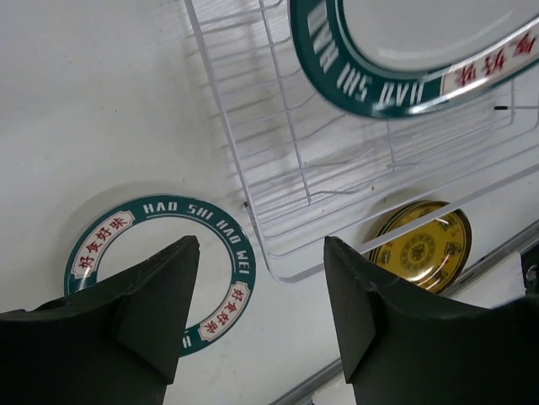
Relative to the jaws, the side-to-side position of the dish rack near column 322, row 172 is 6 centimetres to the right.
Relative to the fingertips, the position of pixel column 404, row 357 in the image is lower.
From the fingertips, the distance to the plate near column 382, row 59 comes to 11 centimetres.
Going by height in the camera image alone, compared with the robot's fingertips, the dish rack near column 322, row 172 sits higher.
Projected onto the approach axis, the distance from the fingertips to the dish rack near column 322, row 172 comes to 18 centimetres.
